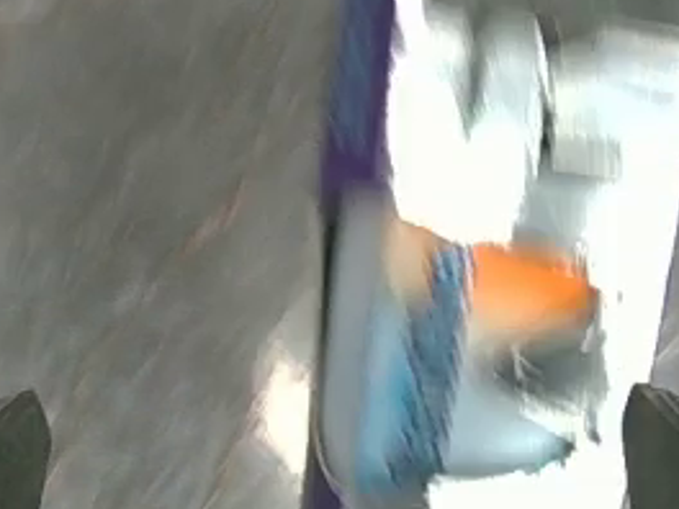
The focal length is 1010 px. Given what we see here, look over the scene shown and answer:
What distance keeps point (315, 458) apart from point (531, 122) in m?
0.067

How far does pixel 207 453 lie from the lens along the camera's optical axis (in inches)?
11.88

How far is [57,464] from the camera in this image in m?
0.289

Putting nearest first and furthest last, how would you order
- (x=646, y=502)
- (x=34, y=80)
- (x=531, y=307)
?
1. (x=646, y=502)
2. (x=531, y=307)
3. (x=34, y=80)

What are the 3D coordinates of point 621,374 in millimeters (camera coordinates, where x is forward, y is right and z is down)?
(162, 46, 19)

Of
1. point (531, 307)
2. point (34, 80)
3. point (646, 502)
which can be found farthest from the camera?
point (34, 80)

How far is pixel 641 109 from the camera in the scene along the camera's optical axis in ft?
0.513

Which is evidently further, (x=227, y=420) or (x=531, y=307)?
(x=227, y=420)

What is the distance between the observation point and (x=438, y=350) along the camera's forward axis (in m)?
0.158

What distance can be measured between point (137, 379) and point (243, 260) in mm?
48

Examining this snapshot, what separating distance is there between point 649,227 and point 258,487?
0.180 metres

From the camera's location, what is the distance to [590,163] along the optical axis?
15.6 cm

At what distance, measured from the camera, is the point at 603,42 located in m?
0.152

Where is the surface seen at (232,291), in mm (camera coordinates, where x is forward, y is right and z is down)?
(311, -33, 12)

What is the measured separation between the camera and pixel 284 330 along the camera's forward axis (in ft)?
1.031

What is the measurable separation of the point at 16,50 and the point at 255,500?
0.152m

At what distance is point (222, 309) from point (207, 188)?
0.123ft

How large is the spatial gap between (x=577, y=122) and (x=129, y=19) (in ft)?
0.636

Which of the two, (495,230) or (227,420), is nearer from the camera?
(495,230)

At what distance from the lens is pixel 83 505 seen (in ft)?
0.949

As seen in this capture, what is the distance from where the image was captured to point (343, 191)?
0.164m

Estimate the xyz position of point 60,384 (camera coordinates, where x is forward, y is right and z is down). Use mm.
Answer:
(292, -81, 38)

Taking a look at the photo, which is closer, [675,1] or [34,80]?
[675,1]
